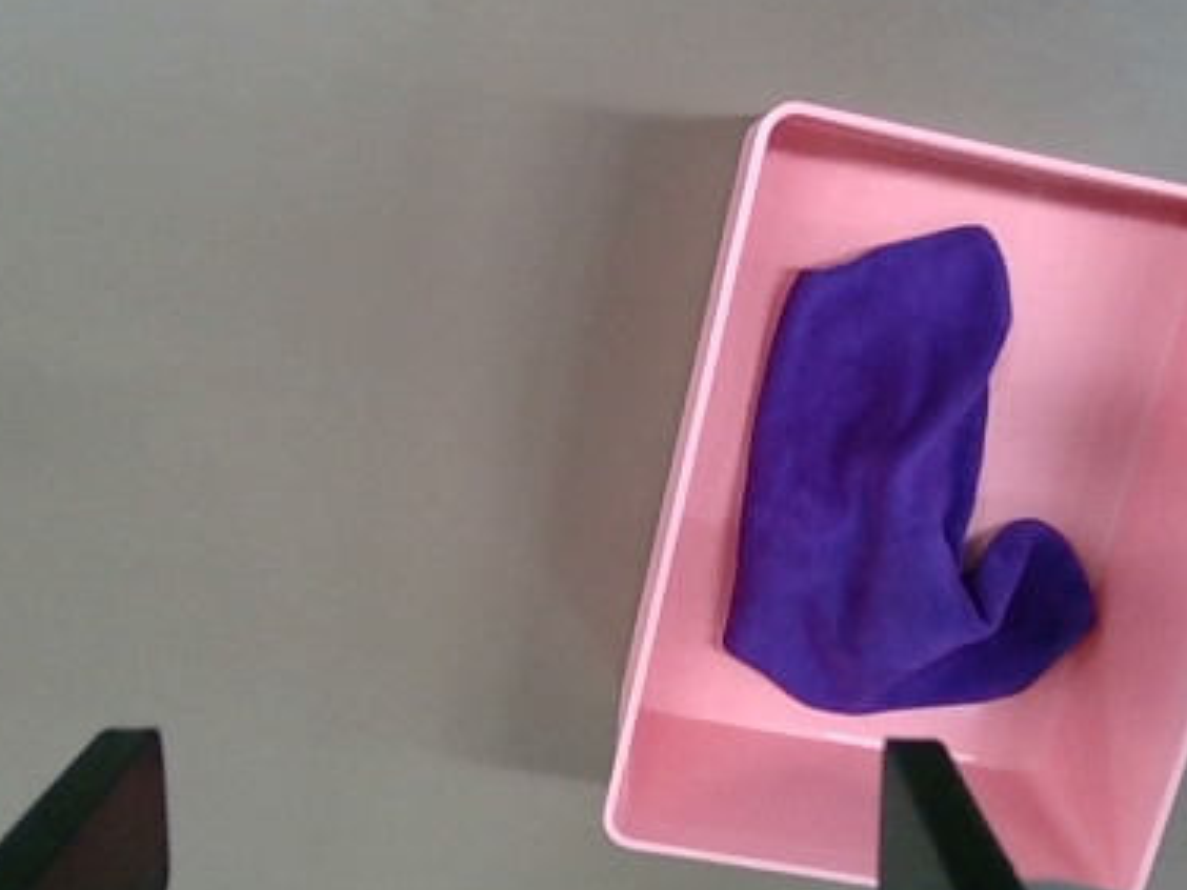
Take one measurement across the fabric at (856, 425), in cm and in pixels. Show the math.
Real size ≈ 22.2 cm
Edge pixels: (817, 274), (930, 704)
Size in pixels = √((930 - 817)² + (704 - 274)²) = 445 px
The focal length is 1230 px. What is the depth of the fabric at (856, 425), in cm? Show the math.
Depth = focal length · real size / size in pixels = 1230 · 22.2 / 445 = 61.4 cm
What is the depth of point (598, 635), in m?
0.611
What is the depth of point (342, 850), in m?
0.635
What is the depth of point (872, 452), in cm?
56.7
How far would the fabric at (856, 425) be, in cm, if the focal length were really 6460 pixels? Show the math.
Depth = focal length · real size / size in pixels = 6460 · 22.2 / 445 = 322.3 cm
